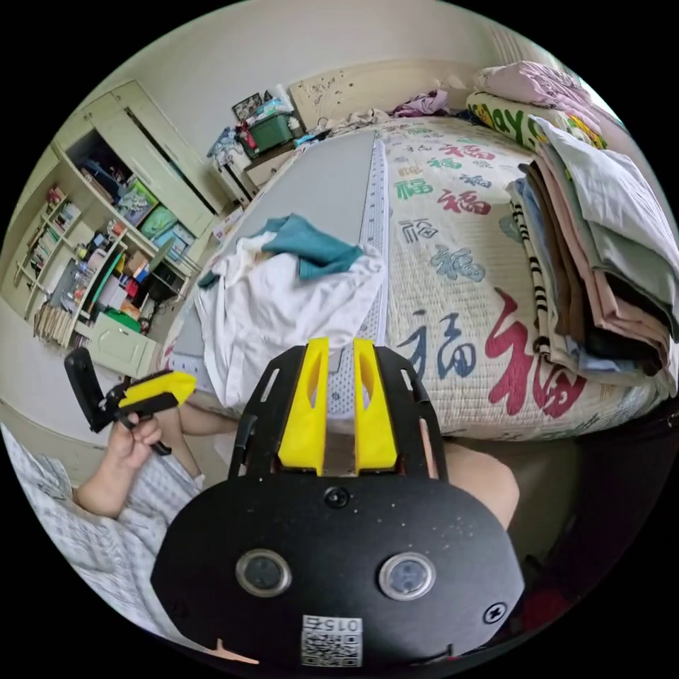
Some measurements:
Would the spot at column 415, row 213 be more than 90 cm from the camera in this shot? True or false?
False
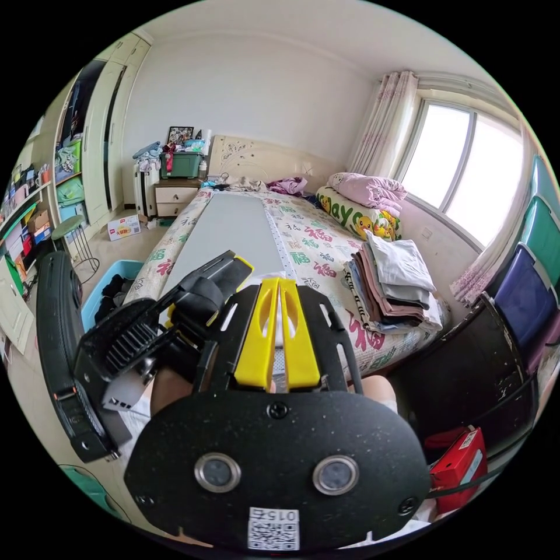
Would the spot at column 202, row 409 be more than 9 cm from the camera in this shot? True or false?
False
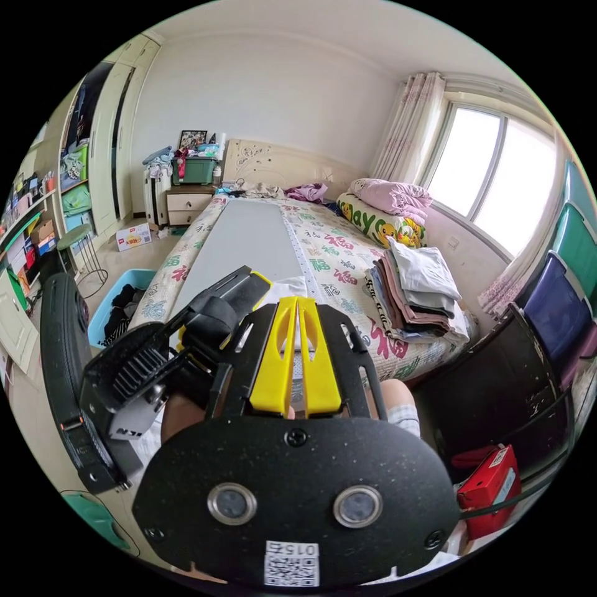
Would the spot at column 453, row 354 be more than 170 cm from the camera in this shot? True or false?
False
